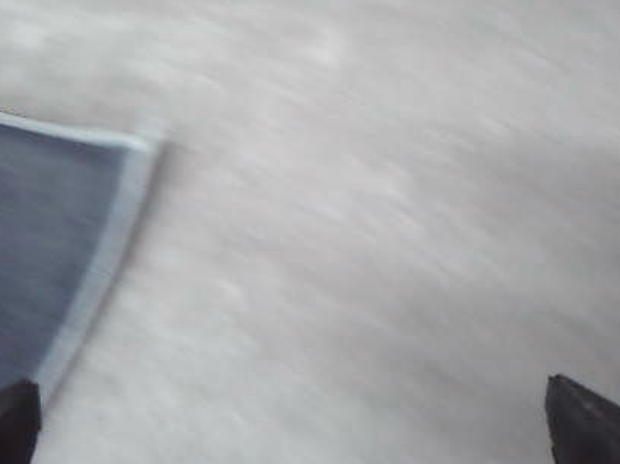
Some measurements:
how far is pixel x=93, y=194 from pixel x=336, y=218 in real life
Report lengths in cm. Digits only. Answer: 13
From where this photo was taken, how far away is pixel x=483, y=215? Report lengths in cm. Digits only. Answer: 28
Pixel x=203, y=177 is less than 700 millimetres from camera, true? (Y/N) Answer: Y
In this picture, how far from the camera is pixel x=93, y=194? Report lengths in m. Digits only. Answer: 0.34
